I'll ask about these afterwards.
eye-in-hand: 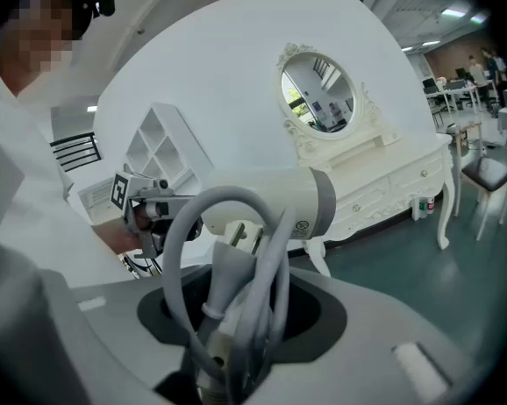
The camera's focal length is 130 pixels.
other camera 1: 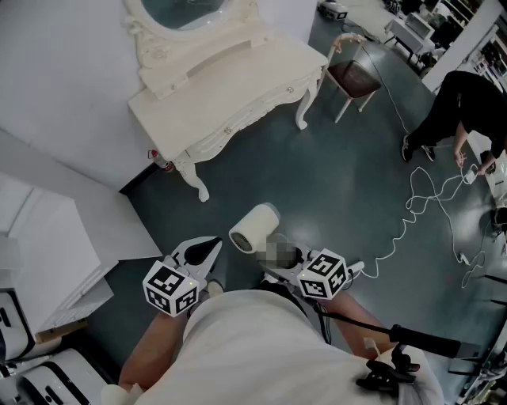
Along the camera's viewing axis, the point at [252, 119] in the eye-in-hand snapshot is 92.9 cm out.
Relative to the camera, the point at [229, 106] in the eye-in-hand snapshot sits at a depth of 92.0 cm.
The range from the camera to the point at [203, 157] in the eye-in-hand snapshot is 107.5 cm.
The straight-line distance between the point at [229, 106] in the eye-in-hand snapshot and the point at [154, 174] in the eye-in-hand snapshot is 101.1 cm.
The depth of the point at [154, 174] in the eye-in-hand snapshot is 117.8 cm.
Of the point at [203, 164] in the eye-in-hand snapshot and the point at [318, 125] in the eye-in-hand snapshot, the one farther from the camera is the point at [203, 164] in the eye-in-hand snapshot.
